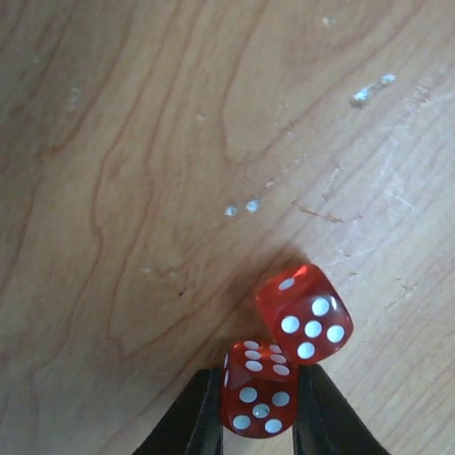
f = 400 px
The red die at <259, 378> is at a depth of 8.5 cm.
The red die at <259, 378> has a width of 1.6 cm.
